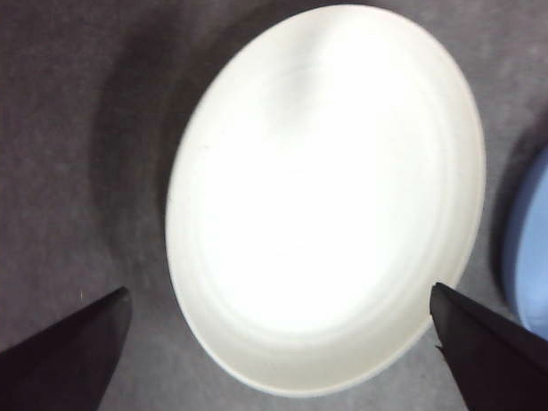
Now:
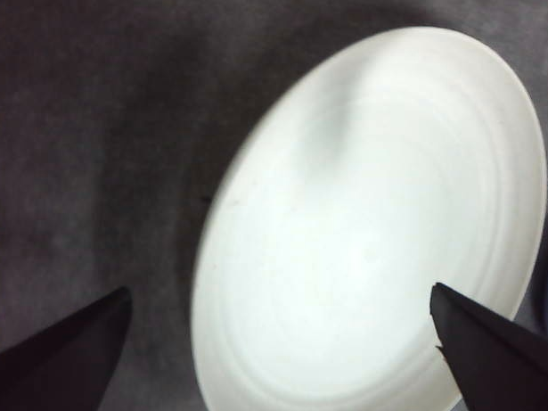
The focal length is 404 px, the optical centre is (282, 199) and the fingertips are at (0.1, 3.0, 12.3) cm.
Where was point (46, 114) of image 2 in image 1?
[54, 65]
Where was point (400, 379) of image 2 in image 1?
[362, 322]
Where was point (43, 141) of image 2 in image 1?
[51, 86]
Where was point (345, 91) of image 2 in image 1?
[300, 59]
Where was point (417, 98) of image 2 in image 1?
[366, 70]
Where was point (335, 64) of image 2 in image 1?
[283, 31]
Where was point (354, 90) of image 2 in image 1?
[308, 59]
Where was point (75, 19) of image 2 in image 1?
out of view
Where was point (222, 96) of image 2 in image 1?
[193, 59]
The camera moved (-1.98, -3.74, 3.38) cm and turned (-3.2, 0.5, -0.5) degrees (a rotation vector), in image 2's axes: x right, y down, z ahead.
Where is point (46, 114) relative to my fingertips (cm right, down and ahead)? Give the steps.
In image 1: (54, 65)
Lens distortion: small
Without the rotation = (54, 65) rotated by (3.2, -0.5, 0.5) degrees = (46, 37)
Shift in y = 37 - 114 = -77 px
Pixels from centre = 37 - 199 = -162 px
Depth = (focal length * move down - pixels from centre * move ahead) / shift = (404 * (-3.74) - (-162) * 3.38) / (-77) = (-1510.96 - (-547.56)) / (-77) = -963.4 / (-77) = 12.5 cm
Right of the camera = (x - centre x) * depth / focal length = (46 - 282) * 12.5 / 404 = -7.3 cm
Down from the camera = (y - centre y) * depth / focal length = (114 - 199) * 12.5 / 404 = -2.6 cm
From the fingertips = (right, down, depth) - fingertips = (-7.3, -2.6, 12.5) - (0.1, 3.0, 12.3) = (-7.4, -5.6, 0.2) cm
Between the fingers? no
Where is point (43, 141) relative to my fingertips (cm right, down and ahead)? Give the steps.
In image 1: (51, 86)
Lens distortion: small
Without the rotation = (51, 86) rotated by (3.2, -0.5, 0.5) degrees = (43, 59)
Shift in y = 59 - 141 = -82 px
Pixels from centre = 59 - 199 = -140 px
Depth = (focal length * move down - pixels from centre * move ahead) / shift = (404 * (-3.74) - (-140) * 3.38) / (-82) = (-1510.96 - (-473.2)) / (-82) = -1037.76 / (-82) = 12.7 cm
Right of the camera = (x - centre x) * depth / focal length = (43 - 282) * 12.7 / 404 = -7.5 cm
Down from the camera = (y - centre y) * depth / focal length = (141 - 199) * 12.7 / 404 = -1.8 cm
From the fingertips = (right, down, depth) - fingertips = (-7.5, -1.8, 12.7) - (0.1, 3.0, 12.3) = (-7.6, -4.8, 0.4) cm
Between the fingers? no
